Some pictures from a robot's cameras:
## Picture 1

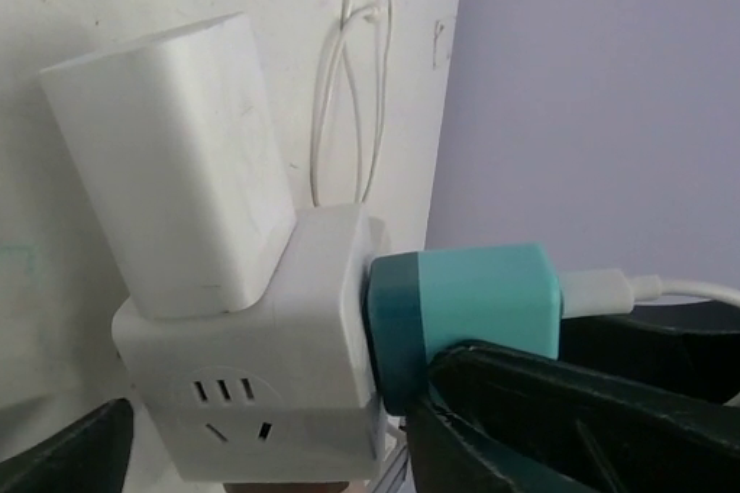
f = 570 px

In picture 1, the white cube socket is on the left.
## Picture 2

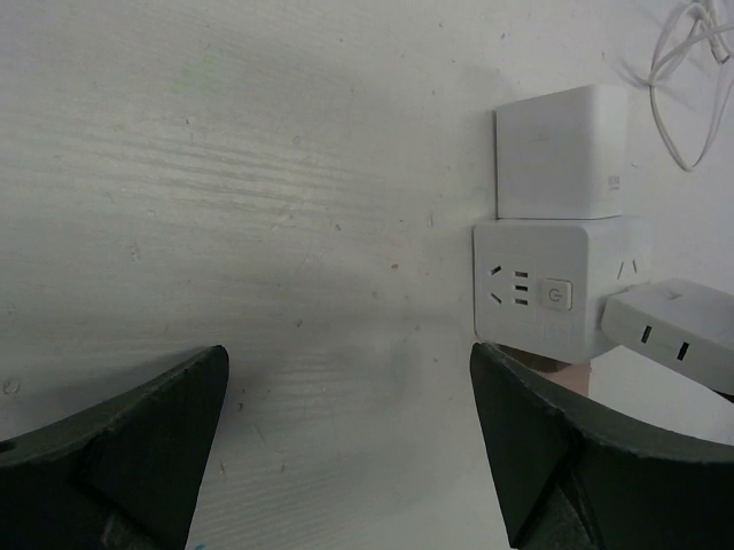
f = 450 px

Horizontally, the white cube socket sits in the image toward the right.
